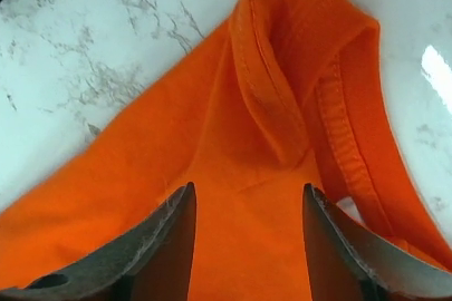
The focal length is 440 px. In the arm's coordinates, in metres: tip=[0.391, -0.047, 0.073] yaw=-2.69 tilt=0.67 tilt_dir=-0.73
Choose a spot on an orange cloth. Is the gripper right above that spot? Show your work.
Orange cloth: at (271, 108)
Spot straight below the gripper: (271, 168)
Offset right in the image ~ 0.000 m
Offset up in the image ~ 0.025 m
Image right, in the arm's axes = (cos(yaw), sin(yaw)) = (cos(-2.69), sin(-2.69)) = (-0.900, -0.436)
Image up, in the arm's axes = (-sin(yaw), cos(yaw)) = (0.436, -0.900)
Move = offset right * image right + offset up * image up = 0.000 * (-0.900, -0.436) + 0.025 * (0.436, -0.900) = (0.011, -0.023) m
Target = tip + move = (0.391, -0.047) + (0.011, -0.023) = (0.402, -0.070) m
Length of the move = sqrt(0.011**2 + (-0.023)**2) = 0.025 m
Lined up (within 0.02 m)? 0.025 >= 0.02, so no
